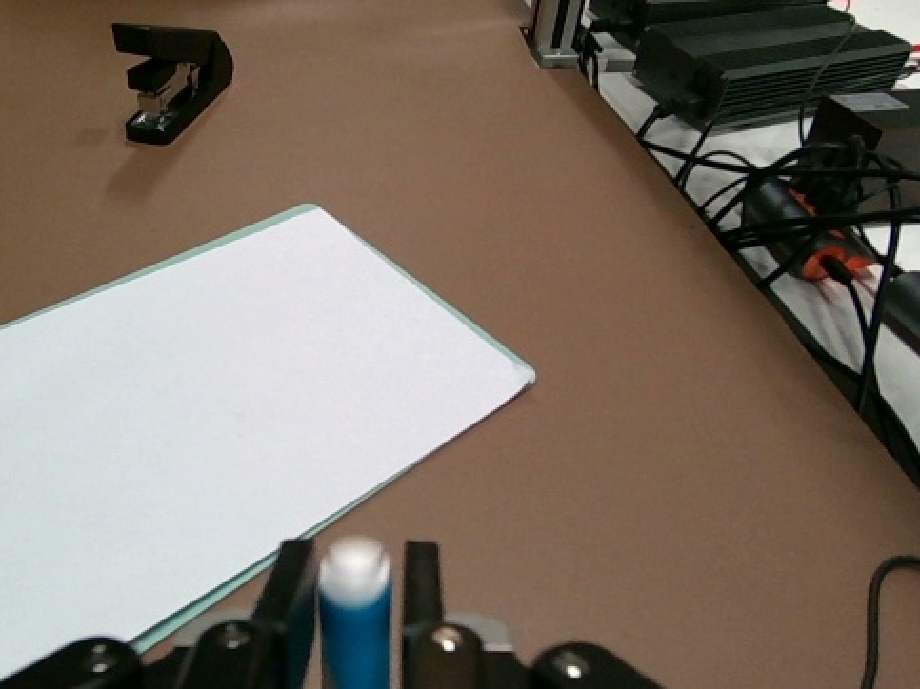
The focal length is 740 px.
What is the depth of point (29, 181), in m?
0.535
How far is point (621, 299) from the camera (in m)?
0.472
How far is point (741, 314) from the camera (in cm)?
46.8
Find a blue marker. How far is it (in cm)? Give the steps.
Location: (359, 657)
Edge pixels: (322, 654), (389, 654)
Span in the image = 389 − 322 = 67 px
Physical span ≈ 1.4 cm
Depth = focal length × physical span / span in the image = 740 × 1.4 / 67 = 15.5 cm
